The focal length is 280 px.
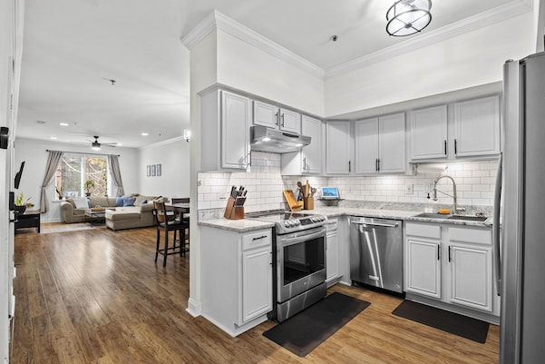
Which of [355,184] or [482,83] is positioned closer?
[482,83]

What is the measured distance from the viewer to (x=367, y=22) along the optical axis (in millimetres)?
2721

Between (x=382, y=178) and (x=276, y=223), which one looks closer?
(x=276, y=223)

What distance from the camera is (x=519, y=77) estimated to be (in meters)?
1.05

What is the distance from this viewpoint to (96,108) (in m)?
5.58

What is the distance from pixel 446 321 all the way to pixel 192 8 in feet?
12.0

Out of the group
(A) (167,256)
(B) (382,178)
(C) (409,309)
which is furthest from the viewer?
(A) (167,256)

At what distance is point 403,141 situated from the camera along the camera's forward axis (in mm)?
3488

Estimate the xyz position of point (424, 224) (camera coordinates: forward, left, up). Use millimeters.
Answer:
(2958, -1593, -446)

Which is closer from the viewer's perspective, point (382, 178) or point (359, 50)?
point (359, 50)

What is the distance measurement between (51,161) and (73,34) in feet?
28.6

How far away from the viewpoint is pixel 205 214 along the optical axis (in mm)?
2910

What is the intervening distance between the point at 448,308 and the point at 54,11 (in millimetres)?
4601

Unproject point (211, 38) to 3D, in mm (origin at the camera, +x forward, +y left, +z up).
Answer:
(2744, 583, 1373)

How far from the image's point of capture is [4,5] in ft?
2.86

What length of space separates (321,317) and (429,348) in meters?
0.93

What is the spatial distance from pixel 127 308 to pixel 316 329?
198 centimetres

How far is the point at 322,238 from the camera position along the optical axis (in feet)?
10.5

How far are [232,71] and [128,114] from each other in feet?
14.0

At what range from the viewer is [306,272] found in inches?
117

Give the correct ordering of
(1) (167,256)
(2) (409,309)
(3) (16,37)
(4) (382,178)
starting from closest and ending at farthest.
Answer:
(3) (16,37), (2) (409,309), (4) (382,178), (1) (167,256)

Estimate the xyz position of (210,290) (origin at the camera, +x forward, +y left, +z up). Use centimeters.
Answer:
(273, 59, -104)

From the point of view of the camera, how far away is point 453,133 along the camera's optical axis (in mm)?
3114
